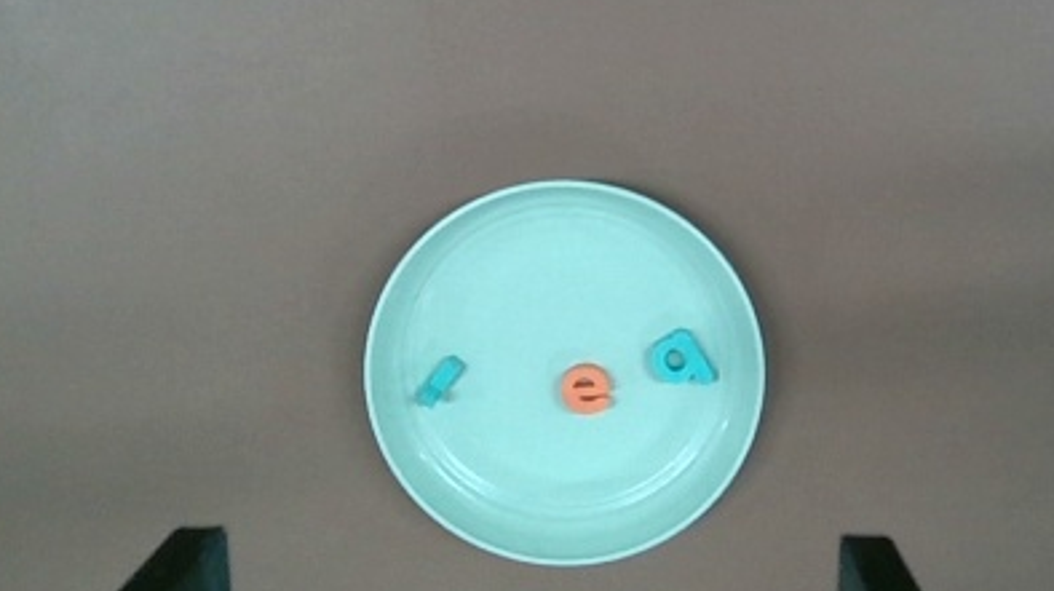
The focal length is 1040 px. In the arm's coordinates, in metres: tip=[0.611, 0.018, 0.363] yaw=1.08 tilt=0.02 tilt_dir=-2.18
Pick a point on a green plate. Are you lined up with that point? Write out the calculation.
Green plate: at (525, 258)
Spot straight below the gripper: (596, 218)
Gap right in the picture ≈ -0.036 m
Gap up in the picture ≈ -0.020 m
Picture right, in the arm's axes = (cos(yaw), sin(yaw)) = (cos(1.08), sin(1.08)) = (0.471, 0.882)
Picture up, in the arm's axes = (-sin(yaw), cos(yaw)) = (-0.882, 0.471)
Move = gap right · picture right + gap up · picture up = -0.036 · (0.471, 0.882) + (-0.020) · (-0.882, 0.471) = (0.001, -0.041) m
New position = tip + move = (0.611, 0.018) + (0.001, -0.041) = (0.612, -0.023) m
Distance to move = √(0.001² + (-0.041)²) = 0.041 m
Lined up (within 0.02 m)? 0.041 ≥ 0.02, so no
